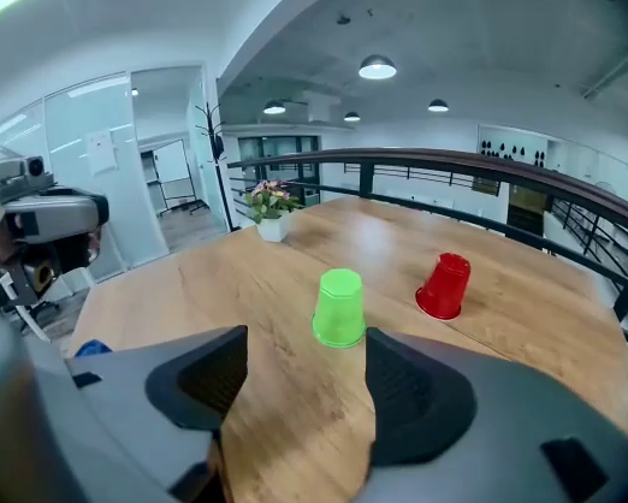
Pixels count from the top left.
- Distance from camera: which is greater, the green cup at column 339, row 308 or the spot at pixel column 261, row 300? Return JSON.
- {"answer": "spot at pixel column 261, row 300"}
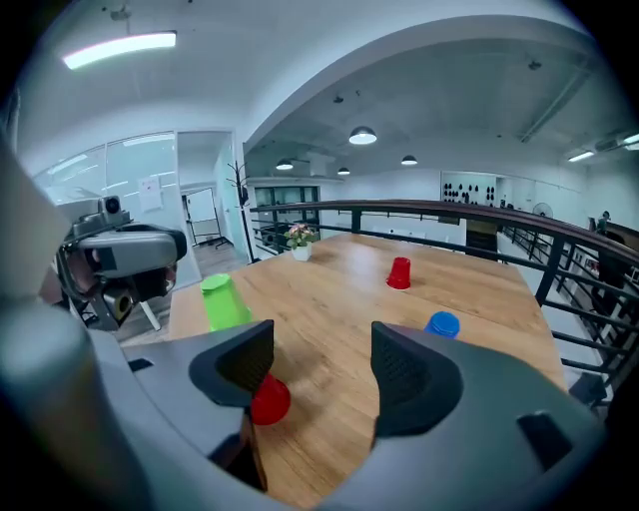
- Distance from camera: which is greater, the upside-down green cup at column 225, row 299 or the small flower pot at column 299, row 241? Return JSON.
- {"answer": "small flower pot"}
